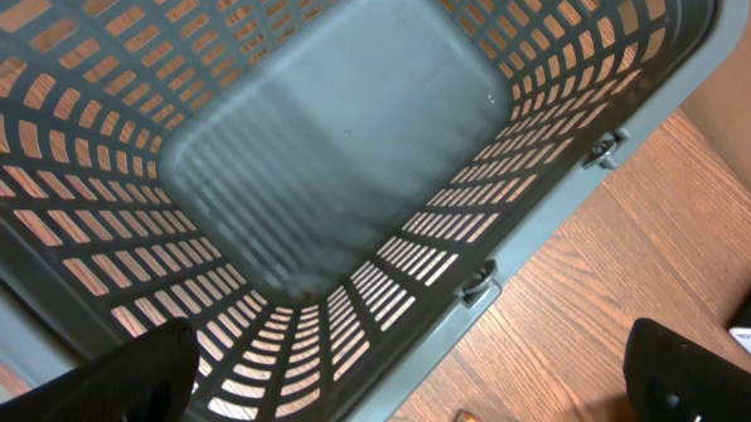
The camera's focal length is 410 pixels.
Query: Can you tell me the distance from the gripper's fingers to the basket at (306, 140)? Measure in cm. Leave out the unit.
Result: 38.0
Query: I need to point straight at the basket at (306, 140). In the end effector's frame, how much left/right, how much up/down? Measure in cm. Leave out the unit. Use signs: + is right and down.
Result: -10.7, 7.0
